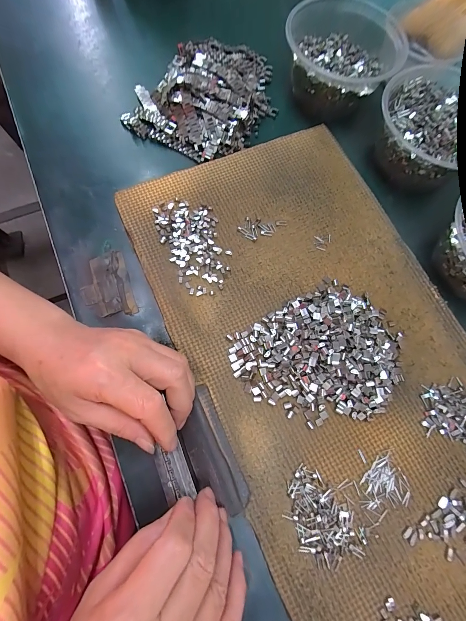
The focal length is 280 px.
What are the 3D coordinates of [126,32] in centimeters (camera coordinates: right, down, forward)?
(-14.9, -39.1, 40.3)

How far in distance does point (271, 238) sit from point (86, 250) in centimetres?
18.9

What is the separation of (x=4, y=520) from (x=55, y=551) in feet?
0.273

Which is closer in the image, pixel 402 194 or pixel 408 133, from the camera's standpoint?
pixel 408 133

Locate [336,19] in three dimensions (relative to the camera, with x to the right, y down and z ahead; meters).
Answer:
(0.122, -0.344, 0.338)

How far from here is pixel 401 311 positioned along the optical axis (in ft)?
0.945

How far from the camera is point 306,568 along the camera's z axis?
0.219 metres

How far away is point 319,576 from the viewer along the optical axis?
0.218m

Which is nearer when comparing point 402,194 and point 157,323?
point 157,323

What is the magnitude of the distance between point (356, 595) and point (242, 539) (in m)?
0.094

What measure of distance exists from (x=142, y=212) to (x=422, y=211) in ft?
1.087

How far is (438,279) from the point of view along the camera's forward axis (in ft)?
1.123

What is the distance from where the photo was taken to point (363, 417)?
0.250 meters

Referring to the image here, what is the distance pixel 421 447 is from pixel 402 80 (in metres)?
0.367

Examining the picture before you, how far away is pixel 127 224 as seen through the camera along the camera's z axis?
0.291 m

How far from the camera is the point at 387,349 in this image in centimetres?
26.7

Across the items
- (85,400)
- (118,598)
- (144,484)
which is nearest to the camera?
(118,598)

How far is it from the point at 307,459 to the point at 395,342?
0.137m

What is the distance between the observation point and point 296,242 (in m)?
0.300

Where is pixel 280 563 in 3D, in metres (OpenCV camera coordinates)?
(0.037, 0.196, 0.218)

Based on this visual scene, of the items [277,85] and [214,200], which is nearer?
[214,200]

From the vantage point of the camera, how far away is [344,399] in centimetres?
25.1

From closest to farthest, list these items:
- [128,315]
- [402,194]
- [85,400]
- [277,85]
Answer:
[85,400] < [128,315] < [402,194] < [277,85]
